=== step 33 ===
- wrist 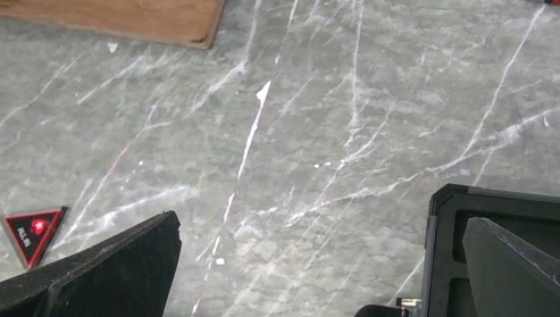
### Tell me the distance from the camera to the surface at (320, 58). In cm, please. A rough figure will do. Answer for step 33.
48 cm

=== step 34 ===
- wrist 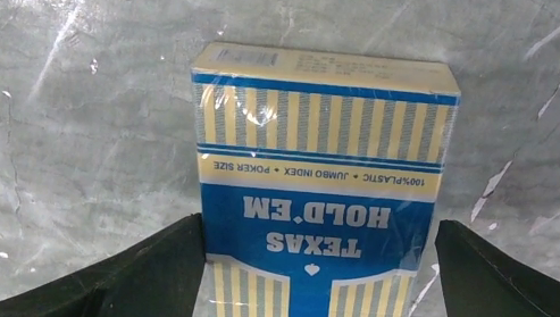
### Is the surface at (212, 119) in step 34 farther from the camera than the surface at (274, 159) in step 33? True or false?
false

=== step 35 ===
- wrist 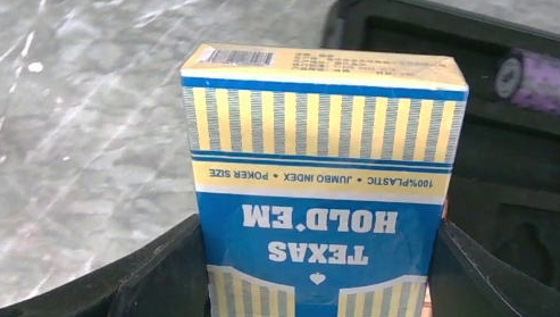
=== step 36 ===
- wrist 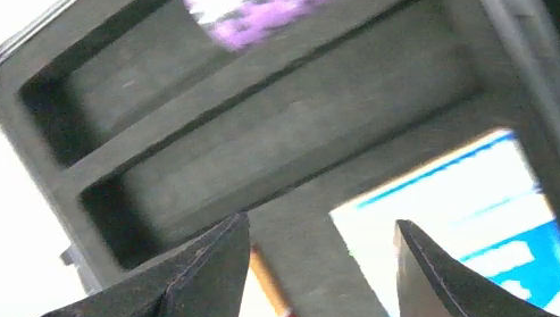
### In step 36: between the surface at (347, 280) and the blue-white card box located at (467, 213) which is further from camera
the surface at (347, 280)

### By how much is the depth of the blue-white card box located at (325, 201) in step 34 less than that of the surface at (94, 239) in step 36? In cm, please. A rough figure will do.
10 cm

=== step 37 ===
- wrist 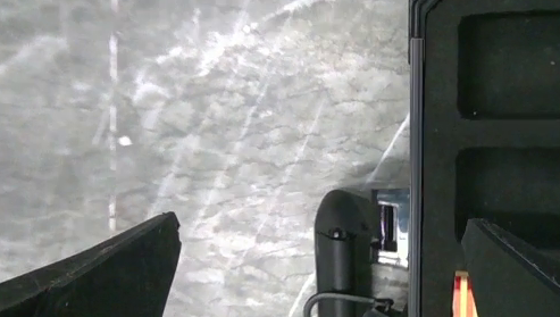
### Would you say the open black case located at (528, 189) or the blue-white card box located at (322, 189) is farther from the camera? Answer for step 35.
the open black case

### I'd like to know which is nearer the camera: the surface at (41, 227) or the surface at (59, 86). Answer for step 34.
the surface at (59, 86)

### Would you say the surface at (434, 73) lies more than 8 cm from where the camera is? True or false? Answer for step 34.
true

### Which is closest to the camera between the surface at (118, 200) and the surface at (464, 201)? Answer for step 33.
the surface at (464, 201)

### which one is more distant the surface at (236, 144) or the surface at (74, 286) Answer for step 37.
the surface at (236, 144)

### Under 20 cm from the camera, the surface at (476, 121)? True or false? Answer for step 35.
false

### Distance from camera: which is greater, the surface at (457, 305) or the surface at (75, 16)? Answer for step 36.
the surface at (75, 16)

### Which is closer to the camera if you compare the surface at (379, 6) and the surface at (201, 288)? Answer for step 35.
the surface at (201, 288)

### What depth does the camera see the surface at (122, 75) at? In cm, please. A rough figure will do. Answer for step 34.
15 cm

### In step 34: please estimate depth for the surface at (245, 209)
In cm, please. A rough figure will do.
14 cm

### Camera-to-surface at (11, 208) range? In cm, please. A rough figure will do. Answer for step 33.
52 cm

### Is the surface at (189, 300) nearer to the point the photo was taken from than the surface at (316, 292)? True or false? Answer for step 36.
true

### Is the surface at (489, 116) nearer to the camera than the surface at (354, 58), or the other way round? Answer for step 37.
the surface at (489, 116)

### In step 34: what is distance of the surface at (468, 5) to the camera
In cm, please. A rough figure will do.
12 cm

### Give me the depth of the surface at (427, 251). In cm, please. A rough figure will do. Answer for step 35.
13 cm

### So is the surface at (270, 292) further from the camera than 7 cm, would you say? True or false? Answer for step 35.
true

